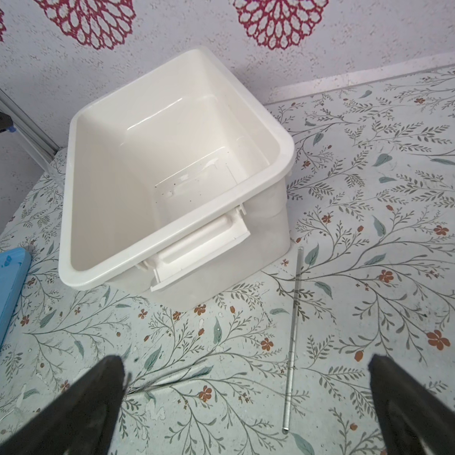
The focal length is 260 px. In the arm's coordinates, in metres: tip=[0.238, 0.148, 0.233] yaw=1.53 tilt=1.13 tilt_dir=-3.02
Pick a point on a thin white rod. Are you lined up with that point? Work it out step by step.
Thin white rod: pixel (293, 339)
Spot straight below the gripper: (316, 406)
Offset right in the image ≈ -0.017 m
Offset up in the image ≈ 0.062 m
Image right, in the arm's axes = (cos(yaw), sin(yaw)) = (cos(1.53), sin(1.53)) = (0.041, 0.999)
Image up, in the arm's axes = (-sin(yaw), cos(yaw)) = (-0.999, 0.041)
Move = offset right × image right + offset up × image up = -0.017 × (0.041, 0.999) + 0.062 × (-0.999, 0.041) = (-0.063, -0.014) m
Target = tip + move = (0.238, 0.148) + (-0.063, -0.014) = (0.175, 0.134) m
Length of the move = √((-0.063)² + (-0.014)²) = 0.065 m
Lined up (within 0.02 m)? 0.065 ≥ 0.02, so no
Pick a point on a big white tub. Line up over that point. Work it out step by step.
Big white tub: pixel (276, 131)
Spot straight below the gripper: (316, 406)
Offset right in the image ≈ 0.015 m, ignoring height (the point only appears left of the landing spot because of the viewpoint)
Offset up in the image ≈ 0.192 m
Image right, in the arm's axes = (cos(yaw), sin(yaw)) = (cos(1.53), sin(1.53)) = (0.041, 0.999)
Image up, in the arm's axes = (-sin(yaw), cos(yaw)) = (-0.999, 0.041)
Move = offset right × image right + offset up × image up = 0.015 × (0.041, 0.999) + 0.192 × (-0.999, 0.041) = (-0.191, 0.023) m
Target = tip + move = (0.238, 0.148) + (-0.191, 0.023) = (0.047, 0.171) m
Length of the move = √((-0.191)² + 0.023²) = 0.192 m
Lined up to begin with (within 0.02 m)? 0.192 ≥ 0.02, so no
